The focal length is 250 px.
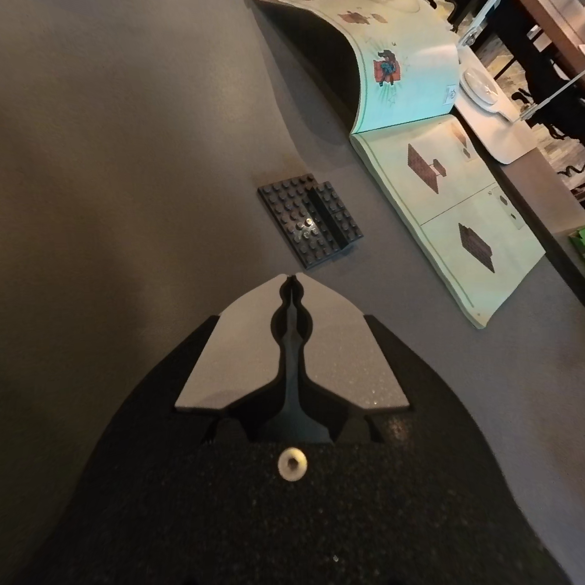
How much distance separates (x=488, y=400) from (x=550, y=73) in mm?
1771

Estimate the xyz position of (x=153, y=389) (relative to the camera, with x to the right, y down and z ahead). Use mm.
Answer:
(-39, 27, 68)

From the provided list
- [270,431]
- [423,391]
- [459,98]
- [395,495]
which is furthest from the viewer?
[459,98]

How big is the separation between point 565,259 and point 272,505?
0.429 metres

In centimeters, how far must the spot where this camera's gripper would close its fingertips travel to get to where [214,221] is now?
6.0

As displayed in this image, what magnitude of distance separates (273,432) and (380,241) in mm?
155

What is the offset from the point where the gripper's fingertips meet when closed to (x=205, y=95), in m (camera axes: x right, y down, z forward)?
(-0.063, -0.135, 0.034)

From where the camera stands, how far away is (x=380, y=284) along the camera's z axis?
0.183 metres

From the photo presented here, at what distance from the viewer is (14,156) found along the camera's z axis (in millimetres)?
123

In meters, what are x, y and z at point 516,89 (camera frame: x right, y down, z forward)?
(2.265, -2.052, 2.484)

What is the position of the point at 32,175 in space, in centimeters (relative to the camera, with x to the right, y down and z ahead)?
(-13.0, -5.9, 12.3)

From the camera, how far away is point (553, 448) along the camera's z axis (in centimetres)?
19.6

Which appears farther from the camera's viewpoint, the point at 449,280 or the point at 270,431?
the point at 449,280

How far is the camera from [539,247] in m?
0.281

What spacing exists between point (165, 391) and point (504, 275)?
299 mm

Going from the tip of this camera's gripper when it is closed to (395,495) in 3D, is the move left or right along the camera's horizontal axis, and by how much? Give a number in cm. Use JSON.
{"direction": "right", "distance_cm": 1.9}

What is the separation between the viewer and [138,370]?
11.5 centimetres

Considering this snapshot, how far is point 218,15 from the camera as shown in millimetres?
209

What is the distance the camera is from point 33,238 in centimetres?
11.5

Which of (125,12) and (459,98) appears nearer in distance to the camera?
(125,12)

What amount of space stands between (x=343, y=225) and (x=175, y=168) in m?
0.114

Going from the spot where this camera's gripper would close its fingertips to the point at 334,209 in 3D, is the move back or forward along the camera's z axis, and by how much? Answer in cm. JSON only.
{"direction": "forward", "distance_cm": 2.6}

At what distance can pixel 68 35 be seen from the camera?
0.503 feet

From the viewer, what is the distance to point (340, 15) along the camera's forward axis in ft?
0.660

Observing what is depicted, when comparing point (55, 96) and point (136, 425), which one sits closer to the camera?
point (136, 425)

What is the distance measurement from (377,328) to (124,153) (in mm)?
169

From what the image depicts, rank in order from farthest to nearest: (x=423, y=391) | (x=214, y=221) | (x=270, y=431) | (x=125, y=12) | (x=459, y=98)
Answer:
(x=459, y=98) > (x=125, y=12) > (x=214, y=221) > (x=270, y=431) > (x=423, y=391)
